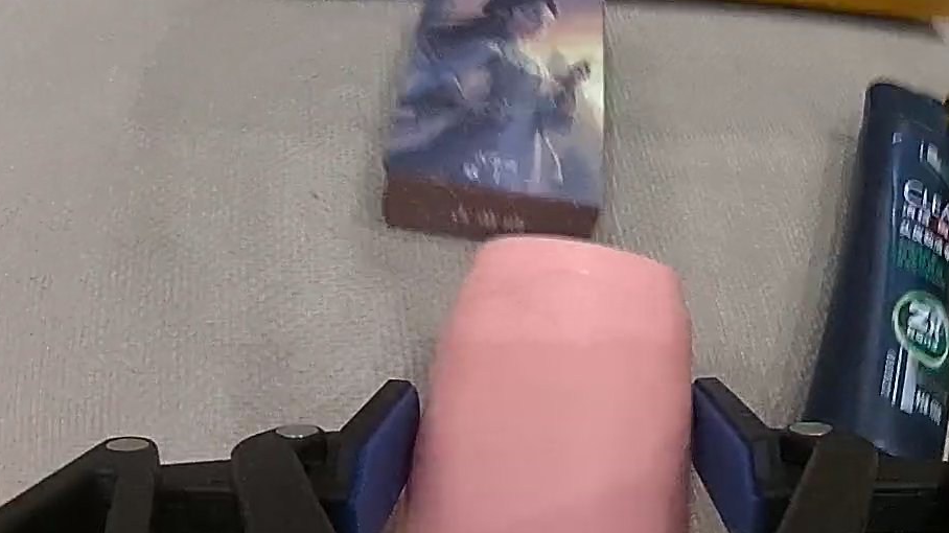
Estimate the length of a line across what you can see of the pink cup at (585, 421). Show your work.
Actual size ≈ 4.4 cm
Edge pixels: (424, 410), (690, 429)
Size in the image = √((690 - 424)² + (429 - 410)²) = 267 px
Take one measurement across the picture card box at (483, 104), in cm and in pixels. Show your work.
Actual size ≈ 5.5 cm
Edge pixels: (392, 104), (604, 104)
Size in the image = 604 - 392 = 212 px
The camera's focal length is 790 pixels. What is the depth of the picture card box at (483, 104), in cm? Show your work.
Depth = focal length · actual size / size in the image = 790 · 5.5 / 212 = 20.5 cm
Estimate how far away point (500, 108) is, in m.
0.198
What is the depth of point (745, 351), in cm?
19.9
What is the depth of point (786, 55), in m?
0.279
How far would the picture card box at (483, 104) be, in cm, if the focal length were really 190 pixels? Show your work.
Depth = focal length · actual size / size in the image = 190 · 5.5 / 212 = 4.9 cm
